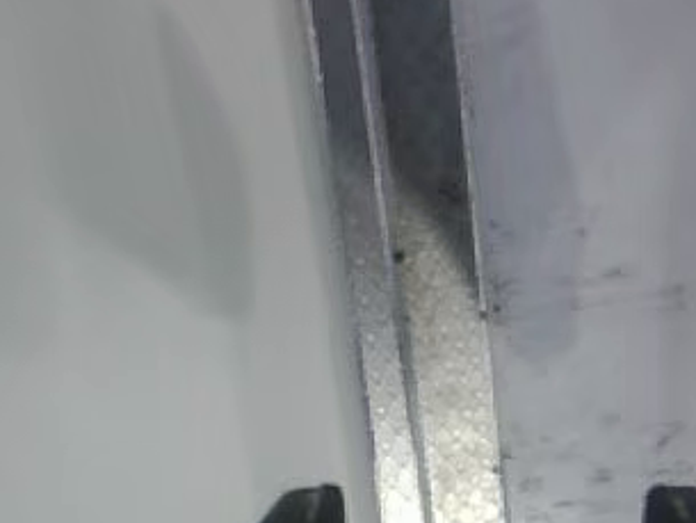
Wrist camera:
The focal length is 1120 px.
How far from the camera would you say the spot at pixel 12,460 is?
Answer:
The camera is 14.9 cm from the spot at pixel 12,460.
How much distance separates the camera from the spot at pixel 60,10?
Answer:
Roughly 13.1 cm from the viewpoint.
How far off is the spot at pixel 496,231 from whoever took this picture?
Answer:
It's about 13.7 cm away.
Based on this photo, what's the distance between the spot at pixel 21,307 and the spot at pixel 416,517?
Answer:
I get 5.7 cm.
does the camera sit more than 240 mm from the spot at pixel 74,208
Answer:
no
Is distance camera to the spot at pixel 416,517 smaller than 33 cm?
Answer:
yes
